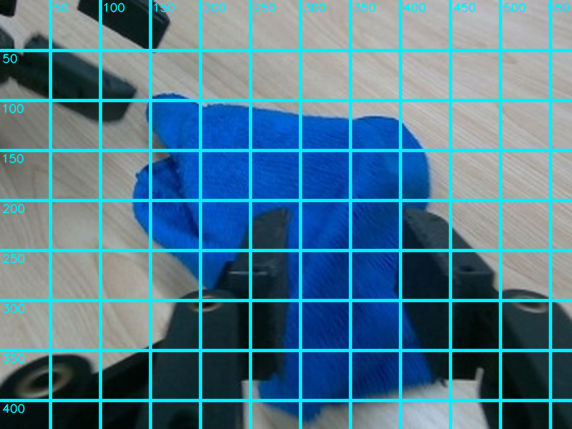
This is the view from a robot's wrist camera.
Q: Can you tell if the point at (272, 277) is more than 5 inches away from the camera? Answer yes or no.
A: no
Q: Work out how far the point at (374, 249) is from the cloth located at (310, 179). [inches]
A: 1.6 inches
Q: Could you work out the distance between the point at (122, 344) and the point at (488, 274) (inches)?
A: 5.9 inches
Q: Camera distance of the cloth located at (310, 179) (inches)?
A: 6.7 inches
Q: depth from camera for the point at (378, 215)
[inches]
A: 6.2 inches
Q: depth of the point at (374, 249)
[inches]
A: 6.1 inches
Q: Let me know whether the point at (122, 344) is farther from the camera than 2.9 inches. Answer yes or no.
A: yes
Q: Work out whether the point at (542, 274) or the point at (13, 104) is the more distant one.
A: the point at (13, 104)
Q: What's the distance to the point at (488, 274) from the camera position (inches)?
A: 2.7 inches
